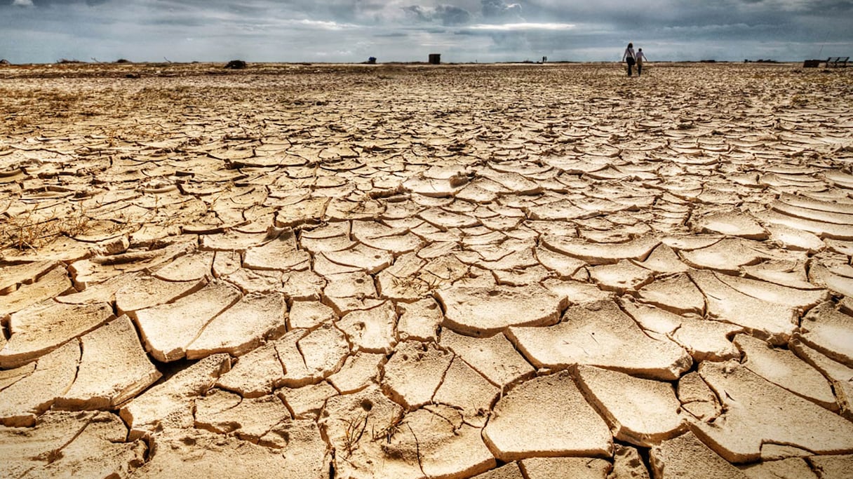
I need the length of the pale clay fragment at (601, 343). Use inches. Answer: 15.0 inches
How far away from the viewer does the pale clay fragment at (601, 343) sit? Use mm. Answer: 1003 millimeters
